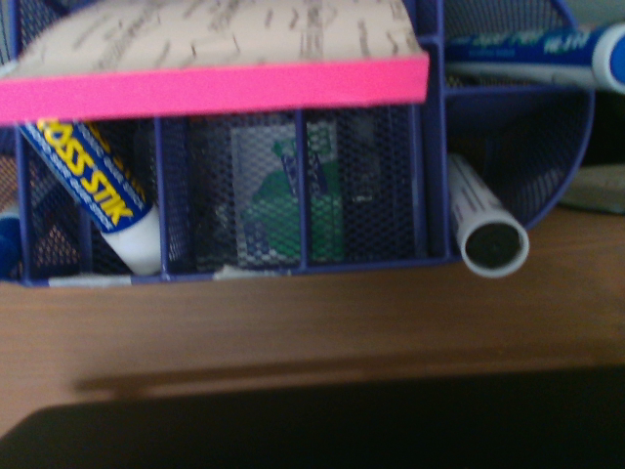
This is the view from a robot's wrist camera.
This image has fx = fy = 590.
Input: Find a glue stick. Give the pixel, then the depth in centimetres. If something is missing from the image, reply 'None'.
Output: (98, 195), 19.9 centimeters
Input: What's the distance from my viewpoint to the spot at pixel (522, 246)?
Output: 17.3 centimeters
